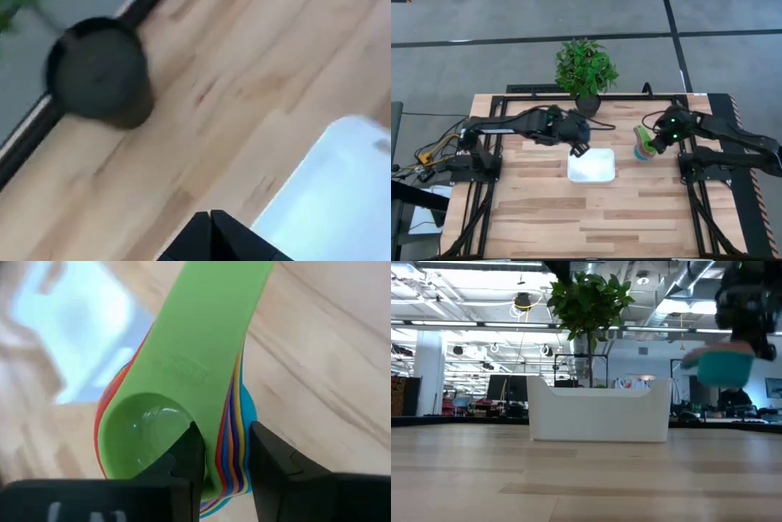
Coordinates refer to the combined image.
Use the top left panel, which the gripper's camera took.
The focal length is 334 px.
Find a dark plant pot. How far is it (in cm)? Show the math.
Position in the image: (100, 73)
Edges: (49, 54), (150, 82)
Apparent size = √((150 - 49)² + (82 - 54)²) = 105 px
Physical size ≈ 12.0 cm
Distance from the camera = focal length · physical size / apparent size = 334 · 12.0 / 105 = 38.2 cm
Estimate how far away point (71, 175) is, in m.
0.436
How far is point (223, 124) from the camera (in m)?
0.411
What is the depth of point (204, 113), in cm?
42.0
